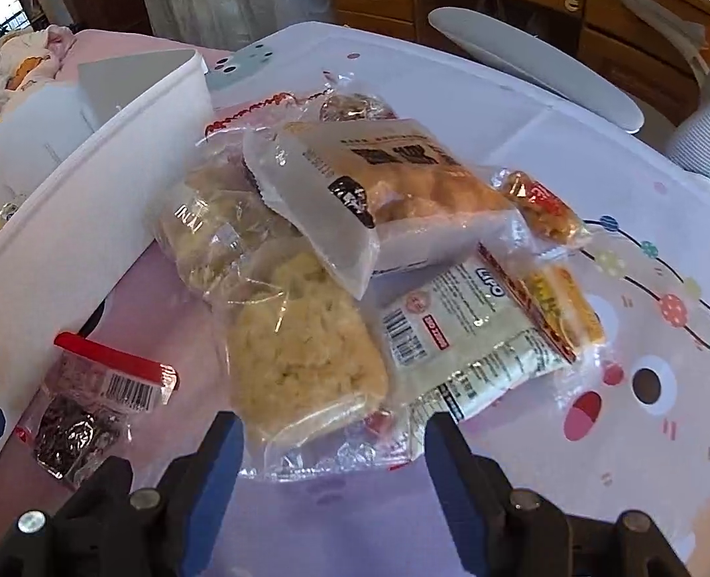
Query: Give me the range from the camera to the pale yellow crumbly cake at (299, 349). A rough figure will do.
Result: 0.15 m
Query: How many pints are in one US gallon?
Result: 8 pints
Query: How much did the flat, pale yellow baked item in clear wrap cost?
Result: Can't tell from the photo.
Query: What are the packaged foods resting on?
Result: They are resting on a table covered with a patterned tablecloth.
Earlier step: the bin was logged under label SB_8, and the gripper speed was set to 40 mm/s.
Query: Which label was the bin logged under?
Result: The bin was logged under label SB_8.
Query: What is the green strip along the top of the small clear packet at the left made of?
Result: The strip is red, not green.
